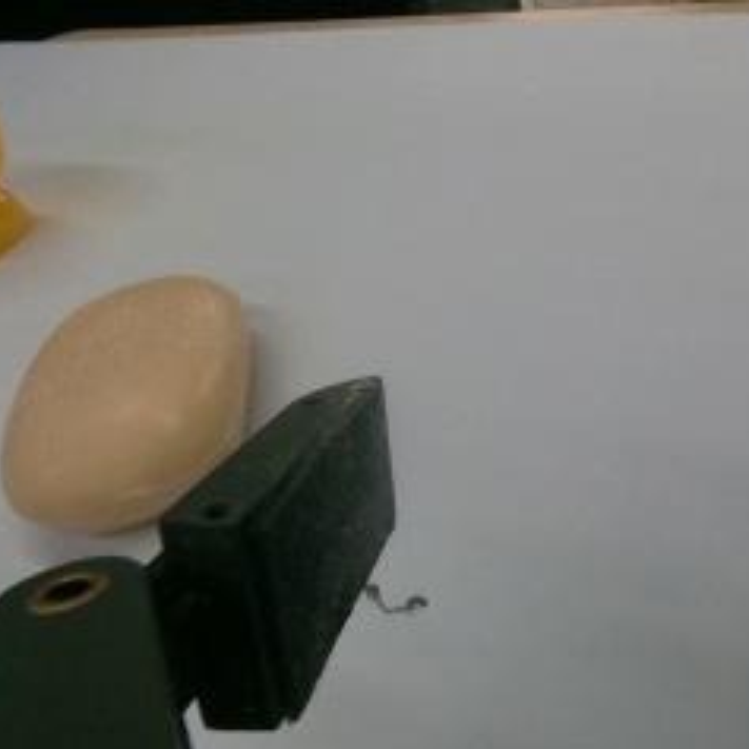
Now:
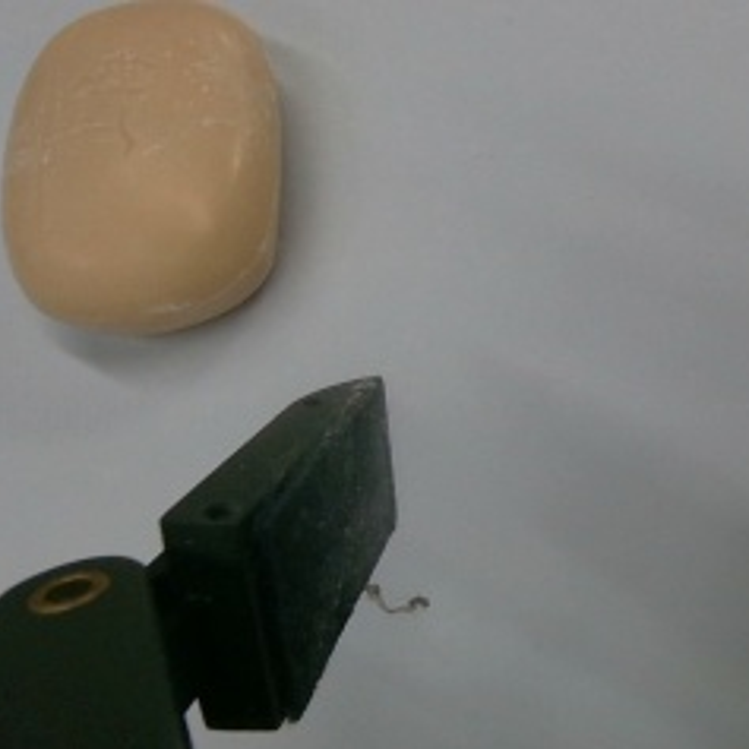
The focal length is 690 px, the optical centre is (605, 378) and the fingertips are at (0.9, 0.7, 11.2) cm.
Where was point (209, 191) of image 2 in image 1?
[182, 393]
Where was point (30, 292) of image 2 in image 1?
[13, 499]
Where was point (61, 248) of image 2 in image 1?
[49, 452]
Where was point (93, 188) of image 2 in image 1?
[83, 403]
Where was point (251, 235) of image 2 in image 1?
[217, 425]
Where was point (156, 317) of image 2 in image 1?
[125, 503]
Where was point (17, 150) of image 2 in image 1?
[25, 390]
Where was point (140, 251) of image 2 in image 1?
[117, 445]
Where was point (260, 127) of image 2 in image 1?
[231, 347]
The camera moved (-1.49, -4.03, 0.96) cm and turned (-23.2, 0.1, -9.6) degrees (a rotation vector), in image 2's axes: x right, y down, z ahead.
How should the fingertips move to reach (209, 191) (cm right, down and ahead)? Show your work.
In image 1: (182, 393)
Lens distortion: small
Without the rotation = (182, 393) rotated by (23.2, -0.1, 9.6) degrees = (166, 19)
Disparity in y = 19 − 191 = -172 px
Pixels from centre = 19 − 378 = -359 px
Depth = (focal length × move down − pixels from centre × move ahead) ÷ disparity = (690 × (-4.03) − (-359) × 0.96) ÷ (-172) = (-2780.7 − (-344.64)) ÷ (-172) = -2436.06 ÷ (-172) = 14.2 cm
Right of the camera = (x − centre x) × depth ÷ focal length = (209 − 605) × 14.2 ÷ 690 = -8.1 cm
Down from the camera = (y − centre y) × depth ÷ focal length = (191 − 378) × 14.2 ÷ 690 = -3.8 cm
Offset = (right, down, depth) − fingertips = (-8.1, -3.8, 14.2) − (0.9, 0.7, 11.2) = (-9.0, -4.5, 3.0) cm
If I closed now, would that point be between the fingertips? no
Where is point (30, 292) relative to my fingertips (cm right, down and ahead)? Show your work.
In image 1: (13, 499)
Lens distortion: small
Without the rotation = (13, 499) rotated by (23.2, -0.1, 9.6) degrees = (-2, 110)
Disparity in y = 110 − 292 = -182 px
Pixels from centre = 110 − 378 = -268 px
Depth = (focal length × move down − pixels from centre × move ahead) ÷ disparity = (690 × (-4.03) − (-268) × 0.96) ÷ (-182) = (-2780.7 − (-257.28)) ÷ (-182) = -2523.42 ÷ (-182) = 13.9 cm
Right of the camera ≈ -11.8 cm
Down from the camera ≈ -1.7 cm
Offset = (right, down, depth) − fingertips = (-11.8, -1.7, 13.9) − (0.9, 0.7, 11.2) = (-12.7, -2.4, 2.7) cm
If I closed now, would that point be between the fingertips? no
